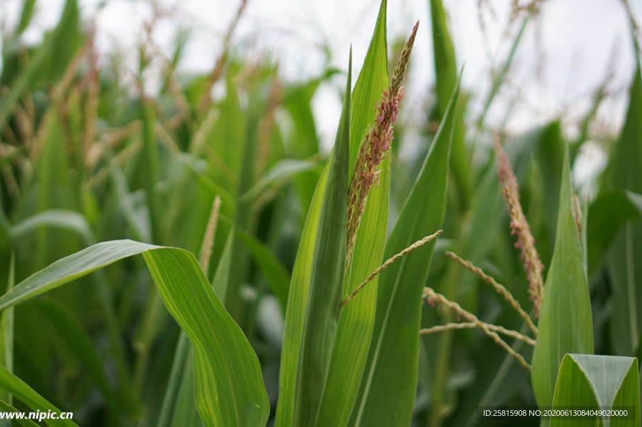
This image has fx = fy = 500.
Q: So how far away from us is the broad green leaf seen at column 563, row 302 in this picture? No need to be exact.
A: 51 cm.
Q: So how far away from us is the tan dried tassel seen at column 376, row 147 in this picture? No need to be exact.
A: 42 cm.
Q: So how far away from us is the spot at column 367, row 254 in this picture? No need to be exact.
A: 50 cm.
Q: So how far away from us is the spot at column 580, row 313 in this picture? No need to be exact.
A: 50 cm.
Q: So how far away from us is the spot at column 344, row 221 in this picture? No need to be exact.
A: 42 cm.
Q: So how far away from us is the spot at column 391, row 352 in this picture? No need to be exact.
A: 56 cm.
